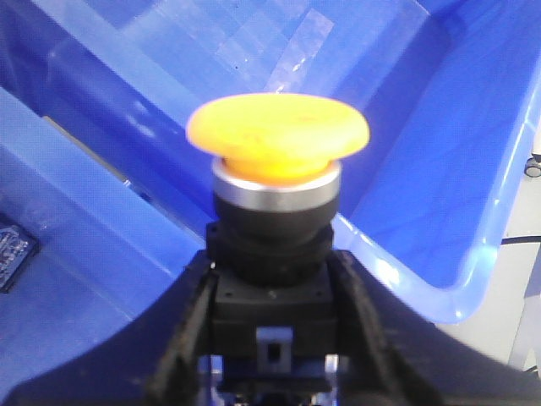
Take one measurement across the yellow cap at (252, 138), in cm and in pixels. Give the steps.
Actual size ≈ 4.2 cm
Edges: (188, 138), (368, 138)
Apparent size = 368 − 188 = 180 px
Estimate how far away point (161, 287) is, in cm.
17.2
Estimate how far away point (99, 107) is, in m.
0.176
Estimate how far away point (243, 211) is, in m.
0.093
